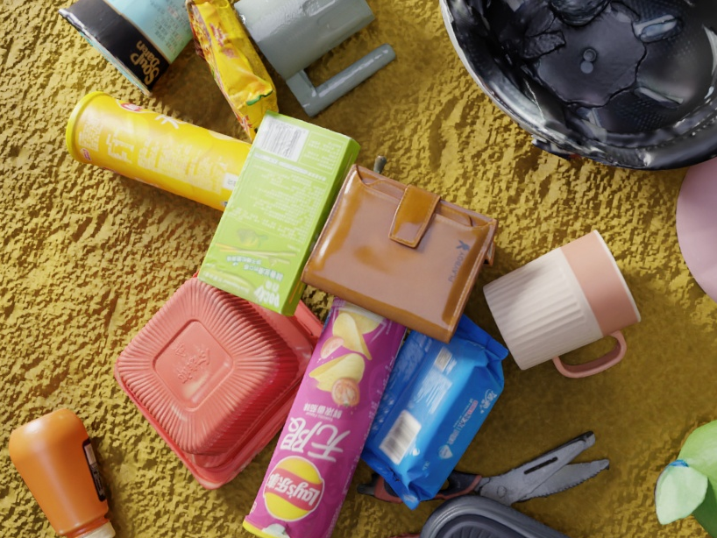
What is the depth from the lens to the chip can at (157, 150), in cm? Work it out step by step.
Opposite edges: (68, 118), (238, 177)
Physical size parallel to the image plane ≈ 16.8 cm
Size in pixels = sqrt((238 - 68)^2 + (177 - 118)^2) = 180 px
Focal length ≈ 800 px
Depth = focal length * physical size / size in pixels = 800 * 16.8 / 180 = 74.7 cm
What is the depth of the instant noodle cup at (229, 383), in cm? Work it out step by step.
Opposite edges: (303, 304), (169, 447)
Physical size parallel to the image plane ≈ 17.5 cm
Size in pixels = sqrt((303 - 169)^2 + (447 - 304)^2) = 196 px
Depth = focal length * physical size / size in pixels = 800 * 17.5 / 196 = 71.4 cm
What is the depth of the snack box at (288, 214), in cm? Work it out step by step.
Opposite edges: (314, 124), (243, 299)
Physical size parallel to the image plane ≈ 15.7 cm
Size in pixels = sqrt((314 - 243)^2 + (299 - 124)^2) = 189 px
Depth = focal length * physical size / size in pixels = 800 * 15.7 / 189 = 66.5 cm
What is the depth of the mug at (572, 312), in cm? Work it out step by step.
Opposite edges: (505, 344), (626, 283)
Physical size parallel to the image plane ≈ 11.4 cm
Size in pixels = sqrt((626 - 505)^2 + (344 - 283)^2) = 136 px
Depth = focal length * physical size / size in pixels = 800 * 11.4 / 136 = 67.1 cm
